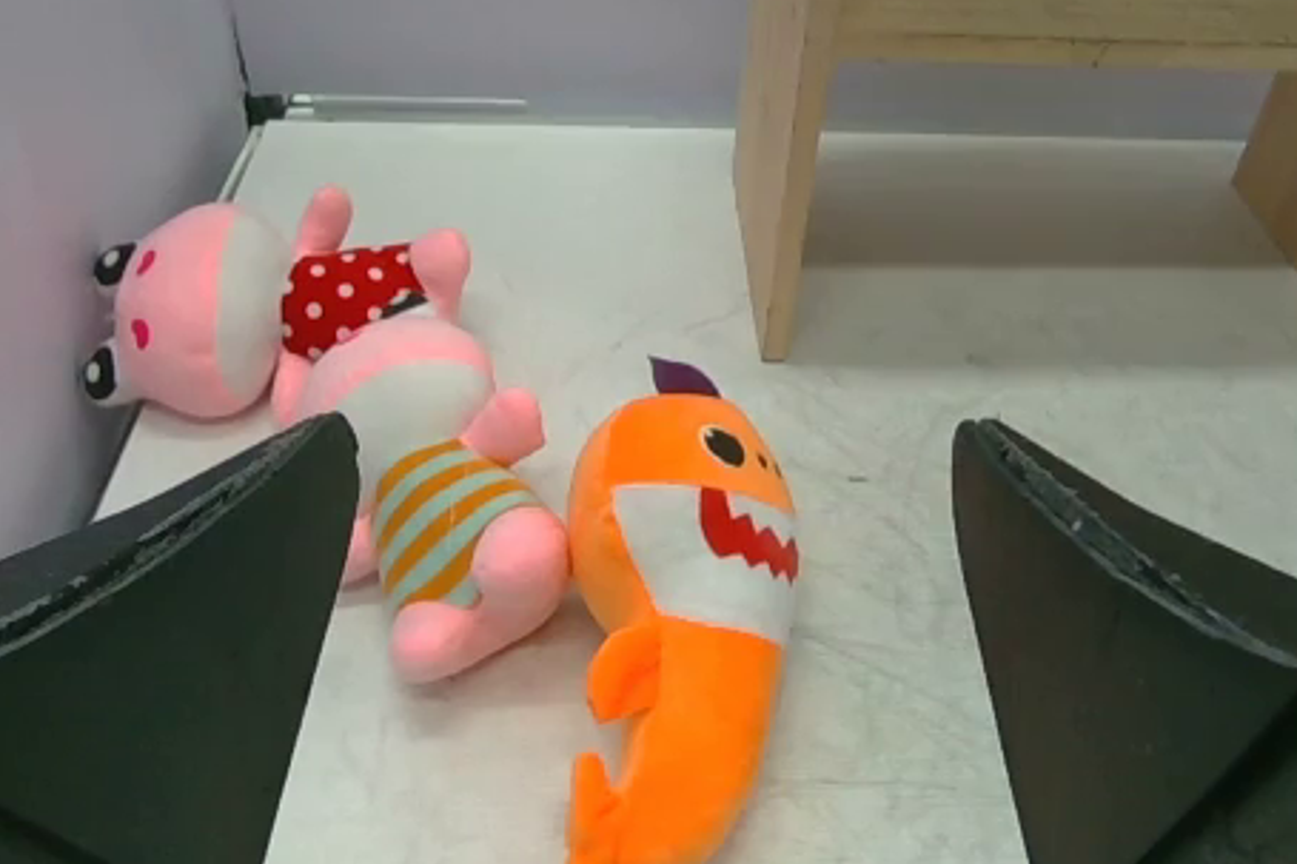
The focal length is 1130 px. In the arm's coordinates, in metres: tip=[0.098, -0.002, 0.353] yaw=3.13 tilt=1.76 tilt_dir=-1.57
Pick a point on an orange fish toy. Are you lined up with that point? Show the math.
Orange fish toy: pixel (679, 497)
Where the gripper would land if lowered straight down: below the picture
Offset right in the picture ≈ 0.010 m
Offset up in the picture ≈ 0.196 m
Picture right, in the arm's axes = (cos(yaw), sin(yaw)) = (cos(3.13), sin(3.13)) = (-1.000, 0.012)
Picture up, in the arm's axes = (-sin(yaw), cos(yaw)) = (-0.012, -1.000)
Move = offset right · picture right + offset up · picture up = 0.010 · (-1.000, 0.012) + 0.196 · (-0.012, -1.000) = (-0.012, -0.196) m
Goal = tip + move = (0.098, -0.002) + (-0.012, -0.196) = (0.086, -0.198) m
Length of the move = √((-0.012)² + (-0.196)²) = 0.196 m
Lined up (within 0.02 m)? 0.196 ≥ 0.02, so no
